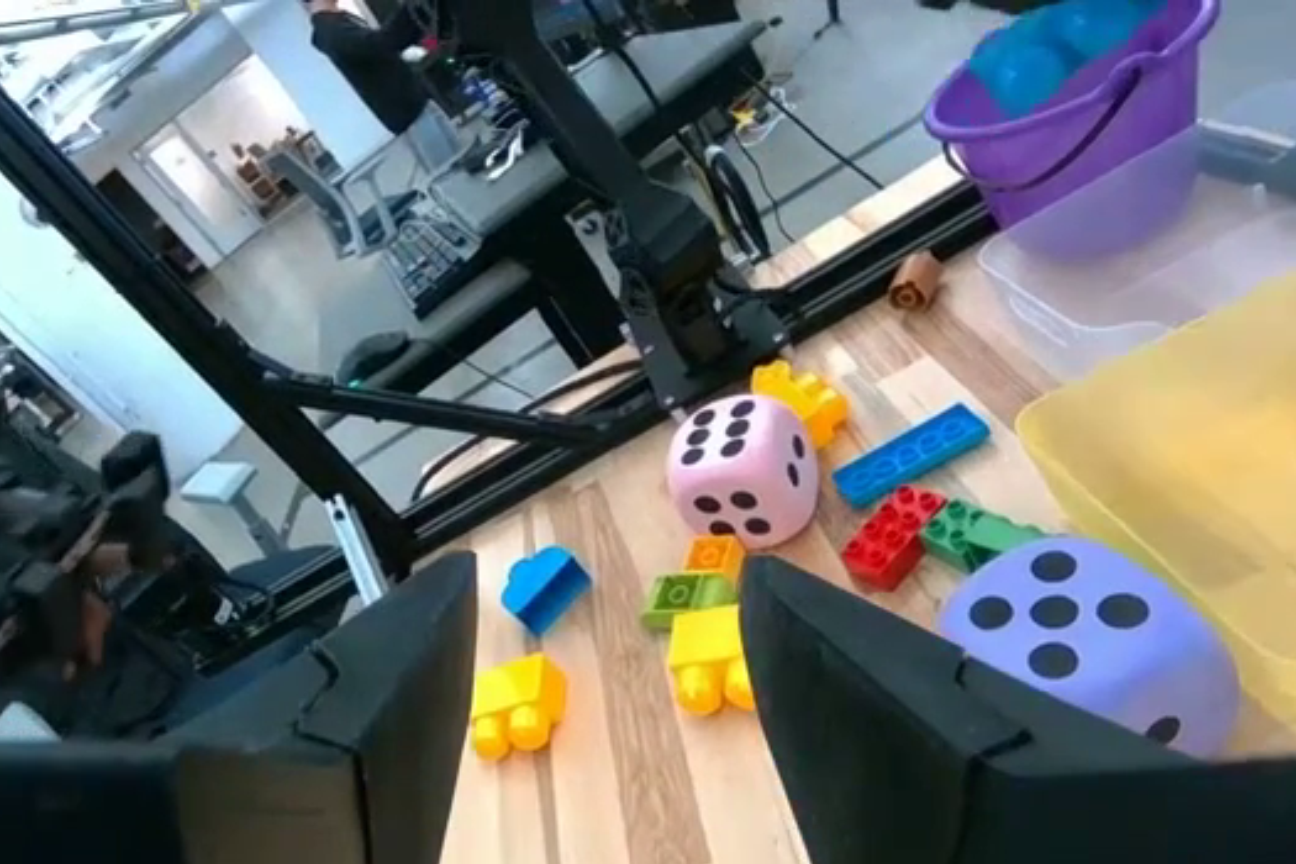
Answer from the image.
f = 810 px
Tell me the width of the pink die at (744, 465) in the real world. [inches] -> About 4.1 inches
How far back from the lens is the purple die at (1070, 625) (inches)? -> About 12.4 inches
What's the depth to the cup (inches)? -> About 19.0 inches
